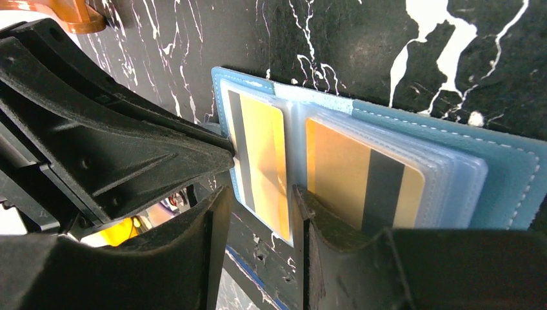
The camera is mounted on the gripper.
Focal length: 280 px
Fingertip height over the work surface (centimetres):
2.1
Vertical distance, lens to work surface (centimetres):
9.0
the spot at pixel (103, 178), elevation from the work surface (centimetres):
8.0
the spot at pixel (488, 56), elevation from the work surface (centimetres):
0.0
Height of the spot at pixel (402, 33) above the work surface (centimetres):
0.0
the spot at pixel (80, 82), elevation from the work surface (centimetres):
7.1
